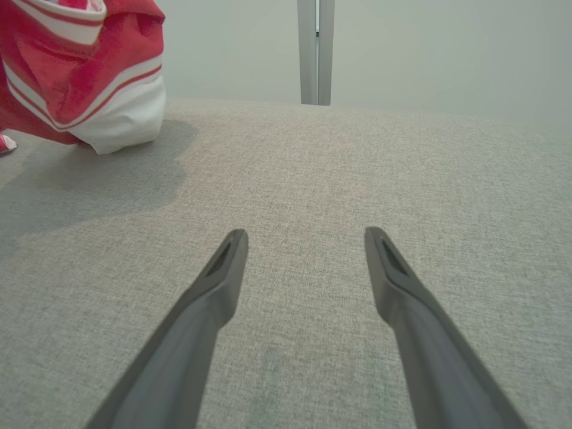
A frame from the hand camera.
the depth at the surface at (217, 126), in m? 0.332m
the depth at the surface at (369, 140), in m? 0.292m
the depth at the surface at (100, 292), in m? 0.175m
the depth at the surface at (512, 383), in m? 0.128m
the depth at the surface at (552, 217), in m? 0.198m
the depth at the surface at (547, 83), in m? 0.555m
